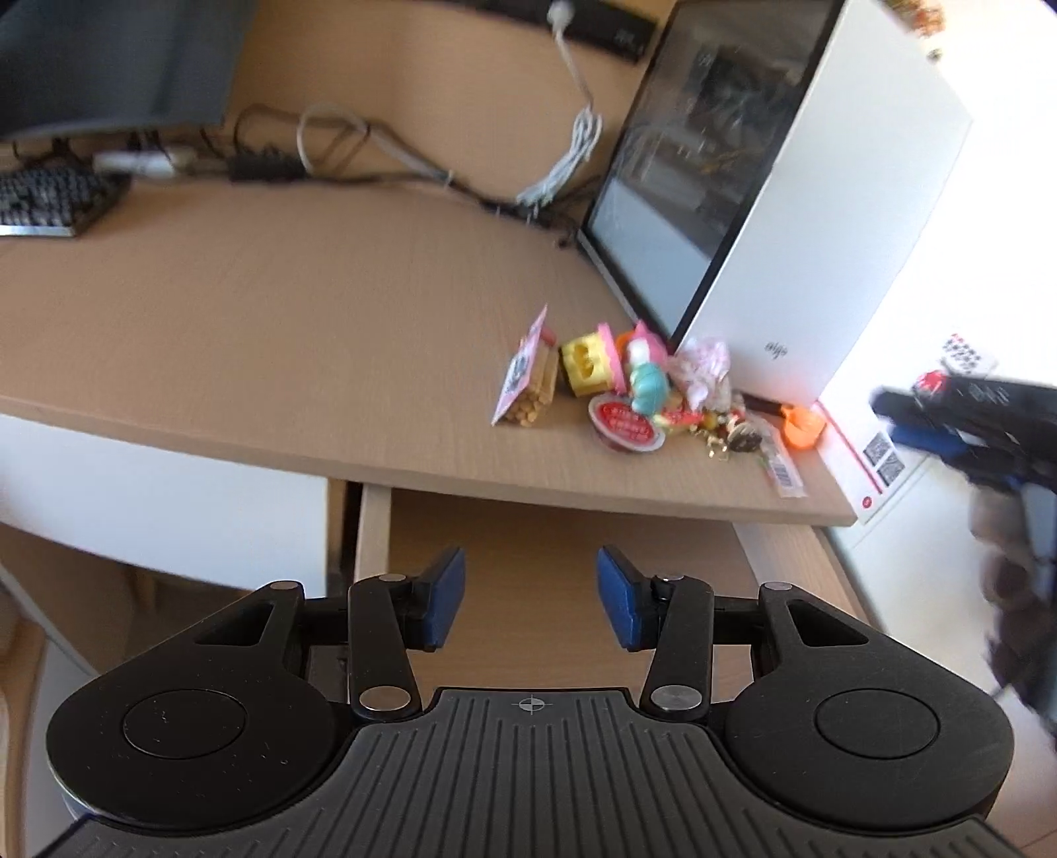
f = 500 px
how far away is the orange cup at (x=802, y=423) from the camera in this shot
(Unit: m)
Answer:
Maybe 0.44 m.
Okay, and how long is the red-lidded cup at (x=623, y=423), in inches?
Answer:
I'd say 2 in.
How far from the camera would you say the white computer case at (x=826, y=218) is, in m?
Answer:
It's 0.33 m away.
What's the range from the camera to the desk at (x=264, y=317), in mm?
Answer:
Somewhere near 330 mm.
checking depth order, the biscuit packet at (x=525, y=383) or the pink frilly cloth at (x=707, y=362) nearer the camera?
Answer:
That would be the biscuit packet.
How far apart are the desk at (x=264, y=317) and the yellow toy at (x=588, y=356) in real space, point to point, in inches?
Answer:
The distance is about 10 in.
